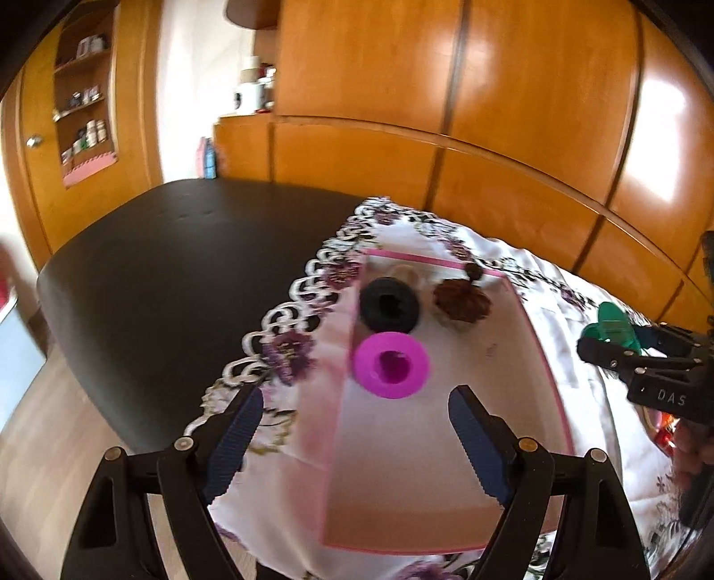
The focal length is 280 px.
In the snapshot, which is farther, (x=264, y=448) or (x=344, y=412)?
(x=344, y=412)

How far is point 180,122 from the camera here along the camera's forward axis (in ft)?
3.43

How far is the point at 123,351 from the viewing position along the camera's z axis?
213 mm

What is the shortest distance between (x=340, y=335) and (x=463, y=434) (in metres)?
0.18

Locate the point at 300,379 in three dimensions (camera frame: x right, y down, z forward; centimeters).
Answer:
(-4.5, 5.6, 21.9)

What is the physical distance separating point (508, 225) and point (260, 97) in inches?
28.60

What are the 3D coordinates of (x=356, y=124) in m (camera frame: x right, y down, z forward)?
(0.003, -0.388, 0.472)

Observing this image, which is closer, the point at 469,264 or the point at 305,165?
the point at 469,264

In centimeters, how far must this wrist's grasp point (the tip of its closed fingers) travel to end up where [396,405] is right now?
9.3

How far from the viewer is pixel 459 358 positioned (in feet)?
0.81

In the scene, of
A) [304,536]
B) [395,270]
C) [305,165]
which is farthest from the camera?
[305,165]

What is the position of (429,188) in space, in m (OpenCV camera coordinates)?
(0.155, -0.254, 0.513)

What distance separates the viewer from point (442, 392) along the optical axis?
0.719 feet

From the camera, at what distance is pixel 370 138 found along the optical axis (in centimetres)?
48.3

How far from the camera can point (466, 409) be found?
92 millimetres

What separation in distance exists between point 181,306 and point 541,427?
39.3cm

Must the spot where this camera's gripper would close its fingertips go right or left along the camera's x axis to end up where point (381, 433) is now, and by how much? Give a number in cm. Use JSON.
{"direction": "right", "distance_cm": 2.0}

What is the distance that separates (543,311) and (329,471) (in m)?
0.35

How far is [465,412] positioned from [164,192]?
80.4cm

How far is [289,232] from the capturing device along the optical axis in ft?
1.33

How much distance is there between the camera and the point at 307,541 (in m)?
0.13

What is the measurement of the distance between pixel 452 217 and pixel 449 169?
10.5cm

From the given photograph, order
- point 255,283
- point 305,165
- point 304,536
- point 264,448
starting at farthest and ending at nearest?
point 305,165
point 255,283
point 264,448
point 304,536

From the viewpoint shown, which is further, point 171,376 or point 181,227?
point 181,227

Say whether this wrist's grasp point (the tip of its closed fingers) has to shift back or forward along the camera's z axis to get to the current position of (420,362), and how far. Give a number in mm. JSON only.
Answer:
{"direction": "forward", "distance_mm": 65}

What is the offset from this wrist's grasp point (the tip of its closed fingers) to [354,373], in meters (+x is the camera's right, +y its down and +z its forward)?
(0.000, 0.016, 0.094)

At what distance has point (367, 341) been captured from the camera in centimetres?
19.8
